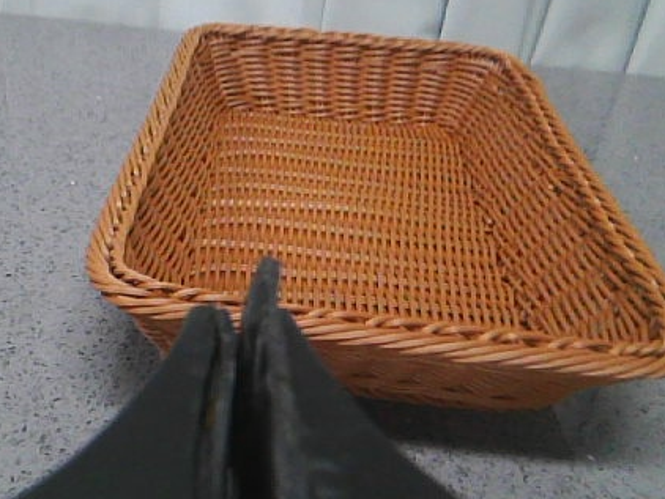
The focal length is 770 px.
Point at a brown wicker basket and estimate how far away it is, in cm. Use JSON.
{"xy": [374, 197], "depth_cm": 47.9}
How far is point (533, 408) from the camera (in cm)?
34.0
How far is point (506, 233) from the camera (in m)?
0.438
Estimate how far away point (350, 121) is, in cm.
57.6
